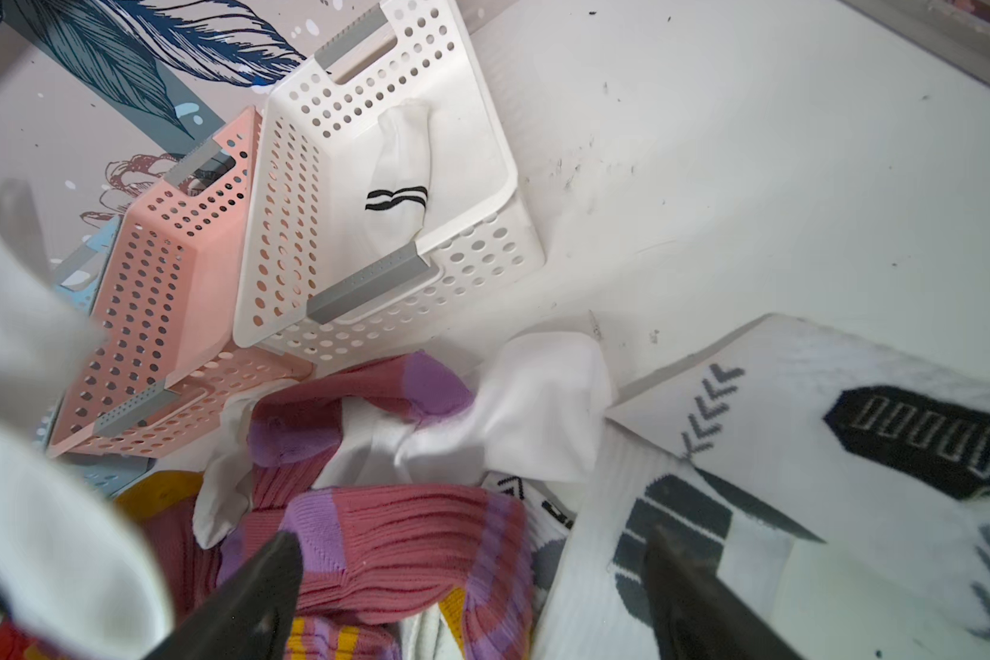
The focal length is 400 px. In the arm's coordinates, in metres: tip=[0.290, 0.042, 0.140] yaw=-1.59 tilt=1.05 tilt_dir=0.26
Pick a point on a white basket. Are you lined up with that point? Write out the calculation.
White basket: pixel (332, 309)
Where the gripper would land, going straight down: (576, 561)
Gap right in the image ≈ -0.119 m
Gap up in the image ≈ 0.123 m
Image right, in the arm's axes = (cos(yaw), sin(yaw)) = (cos(-1.59), sin(-1.59)) = (-0.019, -1.000)
Image up, in the arm's axes = (-sin(yaw), cos(yaw)) = (1.000, -0.019)
Move = gap right * image right + gap up * image up = -0.119 * (-0.019, -1.000) + 0.123 * (1.000, -0.019) = (0.125, 0.117) m
New position = tip + move = (0.290, 0.042) + (0.125, 0.117) = (0.415, 0.159) m
Distance to move = sqrt(0.125^2 + 0.117^2) = 0.171 m
Lined up (within 0.02 m)? 0.171 >= 0.02, so no
